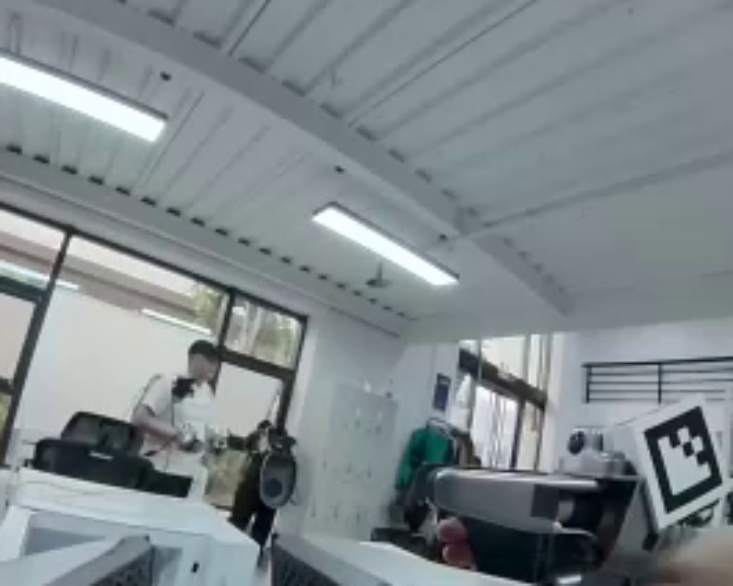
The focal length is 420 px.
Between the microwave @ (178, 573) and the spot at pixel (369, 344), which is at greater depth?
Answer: The spot at pixel (369, 344).
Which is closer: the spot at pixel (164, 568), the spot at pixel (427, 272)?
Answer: The spot at pixel (164, 568).
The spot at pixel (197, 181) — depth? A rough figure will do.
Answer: 2.9 m.
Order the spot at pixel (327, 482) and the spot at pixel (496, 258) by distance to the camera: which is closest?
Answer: The spot at pixel (496, 258).
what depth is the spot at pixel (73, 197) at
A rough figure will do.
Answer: 2.8 m.
